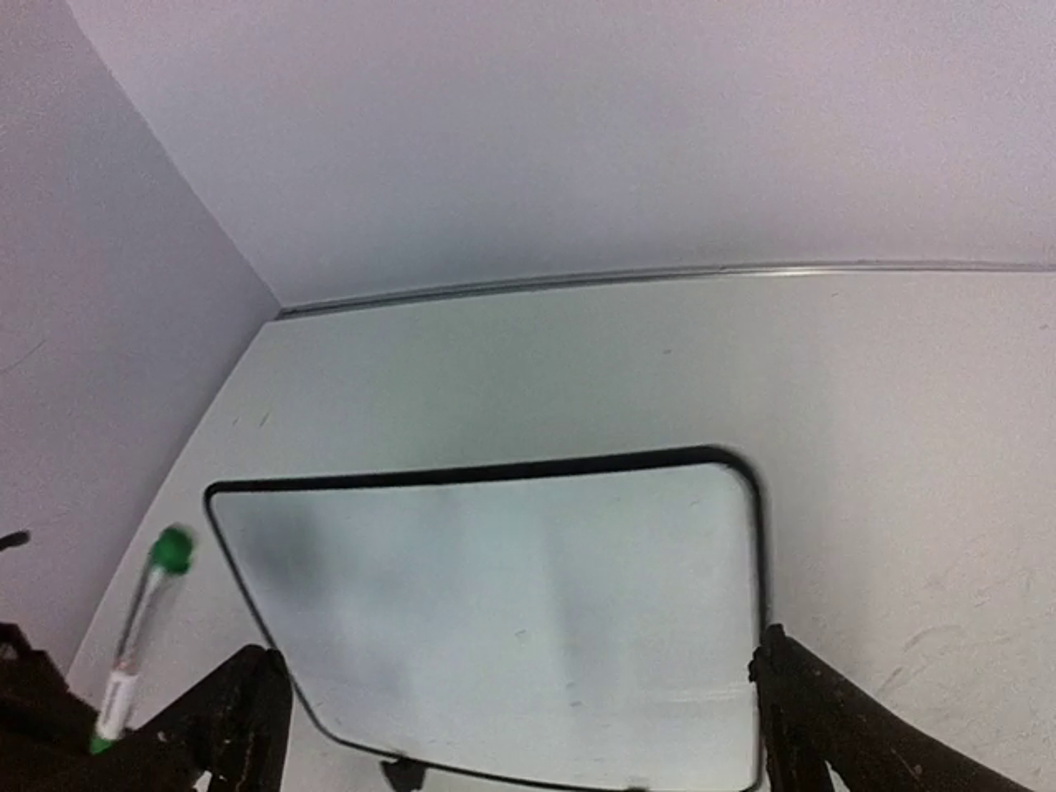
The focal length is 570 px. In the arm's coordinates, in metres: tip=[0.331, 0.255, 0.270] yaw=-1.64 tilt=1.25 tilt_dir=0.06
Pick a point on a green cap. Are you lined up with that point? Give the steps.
Green cap: at (174, 548)
Spot straight below the gripper: (672, 774)
Error right in the image ≈ -0.073 m
Error up in the image ≈ 0.024 m
Image right, in the arm's axes = (cos(yaw), sin(yaw)) = (cos(-1.64), sin(-1.64)) = (-0.069, -0.998)
Image up, in the arm's axes = (-sin(yaw), cos(yaw)) = (0.998, -0.069)
Move = error right × image right + error up × image up = -0.073 × (-0.069, -0.998) + 0.024 × (0.998, -0.069) = (0.029, 0.071) m
Goal = tip + move = (0.331, 0.255) + (0.029, 0.071) = (0.360, 0.326) m
Length of the move = √(0.029² + 0.071²) = 0.077 m
Lined up (within 0.02 m)? 0.077 ≥ 0.02, so no
